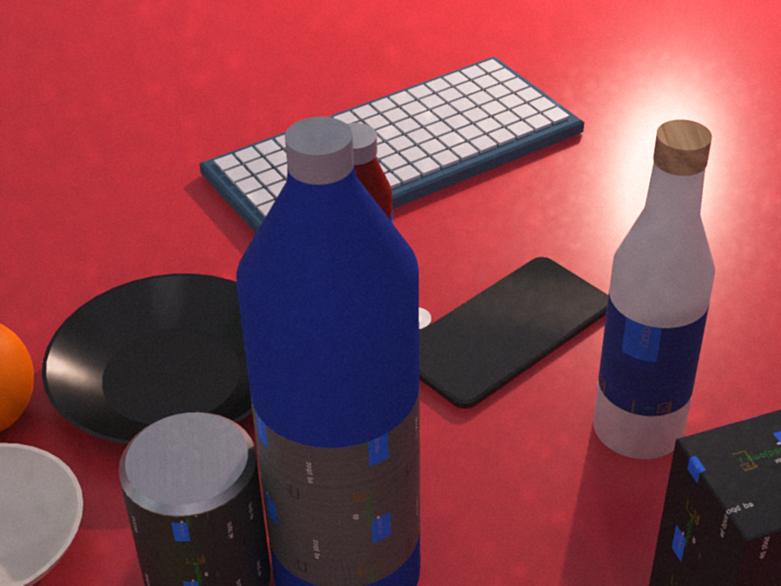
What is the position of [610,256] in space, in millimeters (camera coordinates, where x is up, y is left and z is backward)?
(28, -168, -996)

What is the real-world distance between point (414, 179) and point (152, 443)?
0.410m

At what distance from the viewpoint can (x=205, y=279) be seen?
948mm

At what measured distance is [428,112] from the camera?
111.9 centimetres

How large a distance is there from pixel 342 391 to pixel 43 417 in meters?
0.336

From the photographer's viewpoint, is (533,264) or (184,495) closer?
(184,495)

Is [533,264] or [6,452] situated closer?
[6,452]

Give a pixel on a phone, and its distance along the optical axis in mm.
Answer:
[506,330], 923 mm

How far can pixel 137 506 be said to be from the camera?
2.250ft

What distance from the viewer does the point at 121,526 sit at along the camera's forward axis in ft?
2.650

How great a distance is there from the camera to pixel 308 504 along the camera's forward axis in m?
0.678

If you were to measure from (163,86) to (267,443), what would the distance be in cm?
60.2

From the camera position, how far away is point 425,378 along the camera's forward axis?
891 mm

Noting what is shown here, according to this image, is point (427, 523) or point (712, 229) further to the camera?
point (712, 229)

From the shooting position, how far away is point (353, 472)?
0.660 meters

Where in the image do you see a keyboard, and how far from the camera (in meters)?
(416, 137), 1.091 meters

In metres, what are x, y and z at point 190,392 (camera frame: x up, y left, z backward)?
(-0.068, 0.136, -0.889)

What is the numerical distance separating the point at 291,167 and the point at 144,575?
11.29 inches

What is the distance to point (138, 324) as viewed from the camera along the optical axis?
93.6cm
